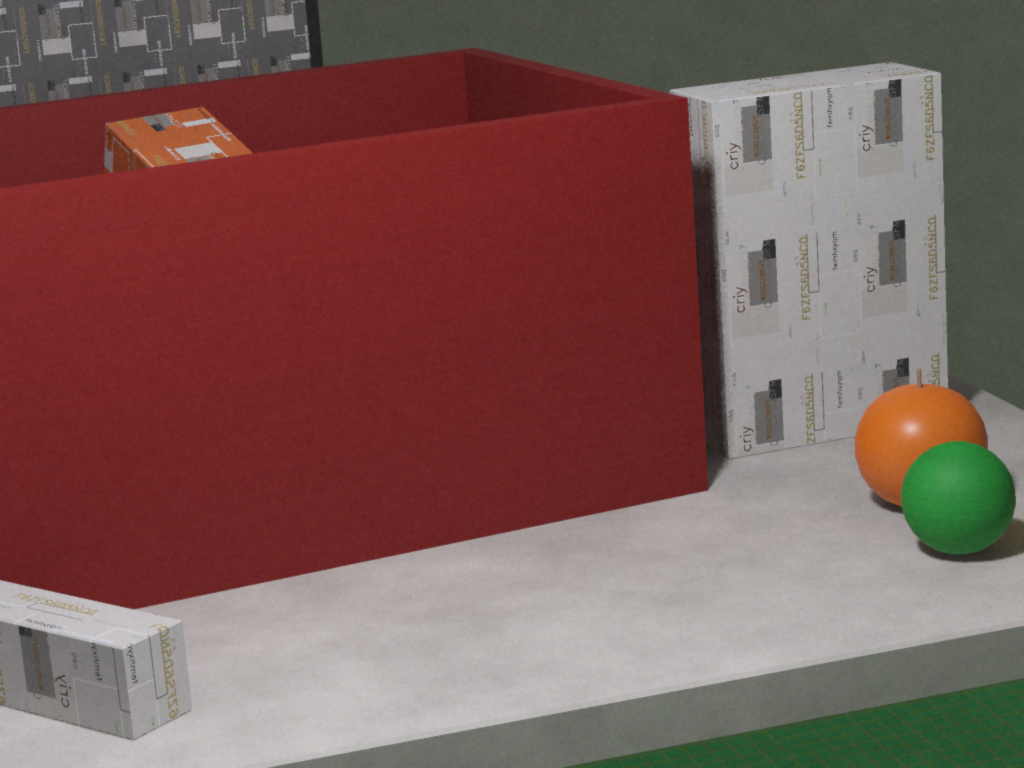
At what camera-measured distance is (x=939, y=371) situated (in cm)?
139.2

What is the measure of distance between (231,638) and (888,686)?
31.6 centimetres

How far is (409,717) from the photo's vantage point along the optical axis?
3.385ft

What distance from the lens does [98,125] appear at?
4.650 feet

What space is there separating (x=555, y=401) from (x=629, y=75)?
9.947 ft

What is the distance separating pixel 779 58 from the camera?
4121 millimetres

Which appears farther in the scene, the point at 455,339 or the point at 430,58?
the point at 430,58

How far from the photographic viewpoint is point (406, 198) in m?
1.198

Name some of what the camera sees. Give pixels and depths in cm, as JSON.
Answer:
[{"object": "box", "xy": [816, 249], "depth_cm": 134.6}]

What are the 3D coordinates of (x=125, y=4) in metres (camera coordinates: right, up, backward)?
(-0.267, 0.262, -1.623)

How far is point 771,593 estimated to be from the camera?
1.146 m

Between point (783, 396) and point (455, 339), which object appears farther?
point (783, 396)

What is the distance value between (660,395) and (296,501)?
0.695 feet

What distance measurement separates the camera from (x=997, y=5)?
155.91 inches

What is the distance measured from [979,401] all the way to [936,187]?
15.0cm

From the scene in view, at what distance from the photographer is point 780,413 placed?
1363 millimetres

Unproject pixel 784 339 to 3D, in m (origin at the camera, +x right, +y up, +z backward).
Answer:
(0.157, 0.026, -1.352)

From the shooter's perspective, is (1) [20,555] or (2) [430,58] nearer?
(1) [20,555]
